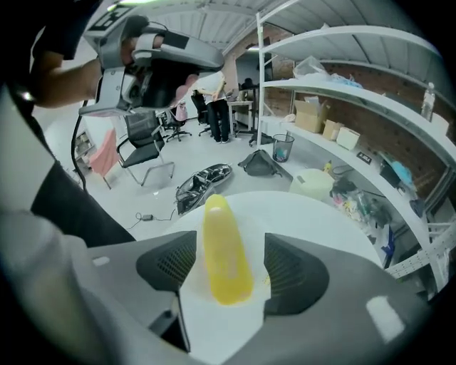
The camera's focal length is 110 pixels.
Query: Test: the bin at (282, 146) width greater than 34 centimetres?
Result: no
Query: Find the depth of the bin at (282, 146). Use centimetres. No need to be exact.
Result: 102
